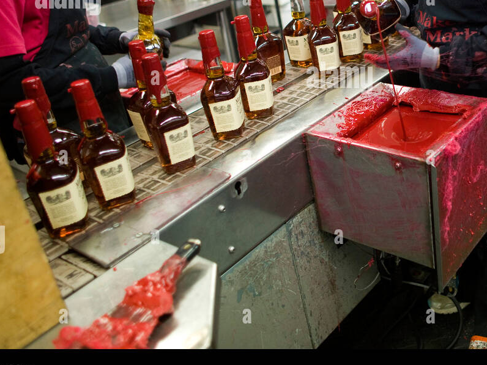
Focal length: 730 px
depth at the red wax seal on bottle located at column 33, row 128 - 141 cm
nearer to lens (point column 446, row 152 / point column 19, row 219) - point column 19, row 219
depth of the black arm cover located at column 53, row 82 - 186 cm
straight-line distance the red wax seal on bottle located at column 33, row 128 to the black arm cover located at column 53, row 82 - 48 cm
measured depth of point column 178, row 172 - 171 cm
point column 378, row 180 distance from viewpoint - 171 cm
